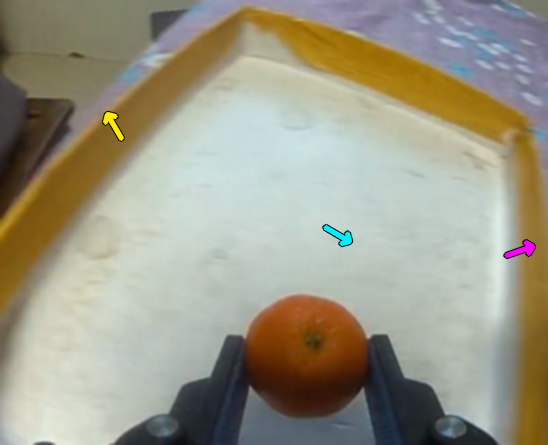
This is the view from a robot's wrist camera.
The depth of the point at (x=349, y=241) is 21.3 centimeters.
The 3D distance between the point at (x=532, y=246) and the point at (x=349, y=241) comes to 10.4 centimeters.
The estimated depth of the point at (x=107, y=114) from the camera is 18.6 centimeters.
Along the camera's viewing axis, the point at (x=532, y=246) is 19.7 centimeters out.
